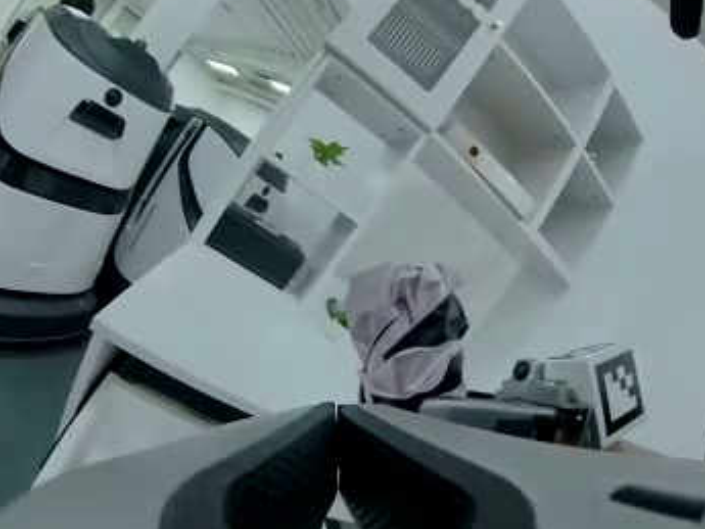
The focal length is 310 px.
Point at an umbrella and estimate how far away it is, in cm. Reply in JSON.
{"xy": [407, 327], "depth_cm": 19.8}
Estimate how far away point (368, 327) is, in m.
0.21
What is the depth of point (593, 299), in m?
0.78
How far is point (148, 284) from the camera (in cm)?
39.1
